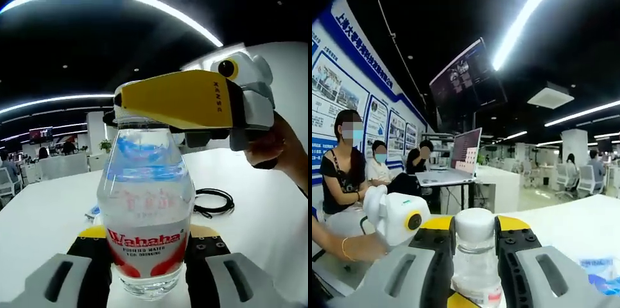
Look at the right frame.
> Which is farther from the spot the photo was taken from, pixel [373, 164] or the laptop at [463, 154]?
Pixel [373, 164].
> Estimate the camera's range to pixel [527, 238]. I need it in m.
0.06 m.
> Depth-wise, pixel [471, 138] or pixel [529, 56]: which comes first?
Pixel [471, 138].
